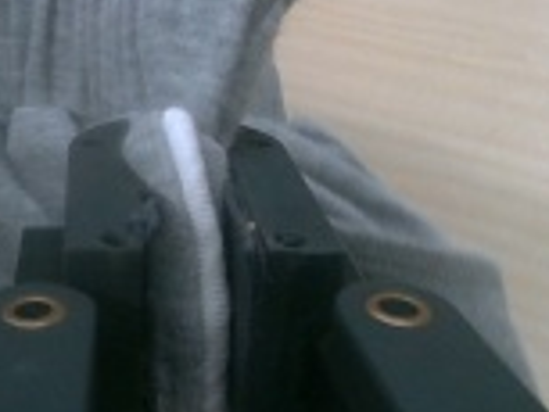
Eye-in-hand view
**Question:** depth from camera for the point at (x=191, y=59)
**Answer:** 11 cm

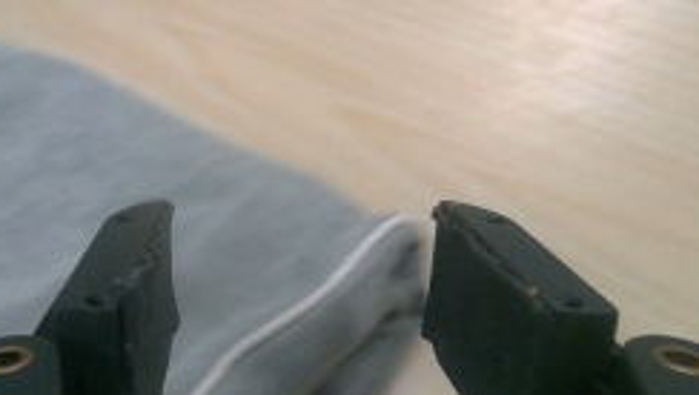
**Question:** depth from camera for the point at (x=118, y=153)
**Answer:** 20 cm

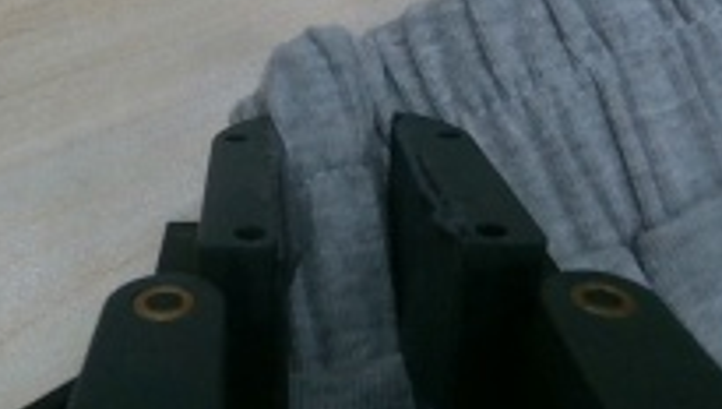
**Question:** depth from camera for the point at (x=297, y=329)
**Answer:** 9 cm

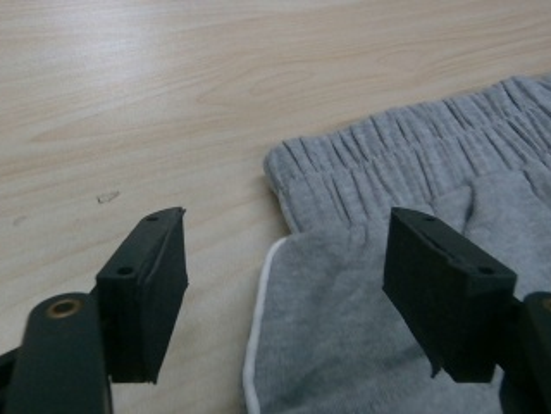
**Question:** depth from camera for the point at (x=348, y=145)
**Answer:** 17 cm

